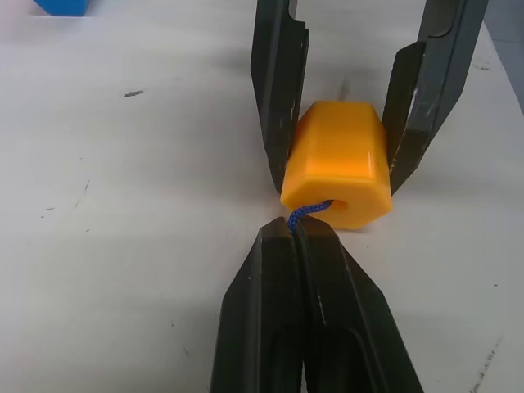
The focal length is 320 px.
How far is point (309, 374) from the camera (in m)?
0.063
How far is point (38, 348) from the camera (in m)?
0.088
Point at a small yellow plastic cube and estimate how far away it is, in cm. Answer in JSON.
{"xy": [336, 168], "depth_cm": 8.5}
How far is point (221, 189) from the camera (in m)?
0.113
